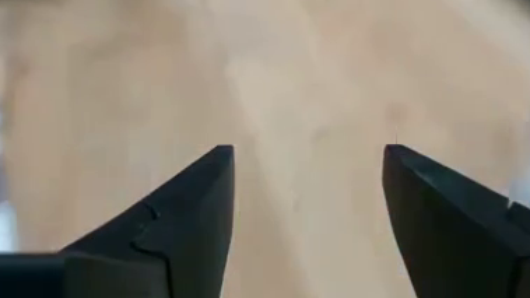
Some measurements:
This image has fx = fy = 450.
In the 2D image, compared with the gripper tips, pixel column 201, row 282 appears lower.
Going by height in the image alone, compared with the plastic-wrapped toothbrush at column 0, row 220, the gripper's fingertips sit higher.
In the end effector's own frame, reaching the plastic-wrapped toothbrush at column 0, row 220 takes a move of 19.2 centimeters to the left, 13.9 centimeters down and 15.8 centimeters forward.
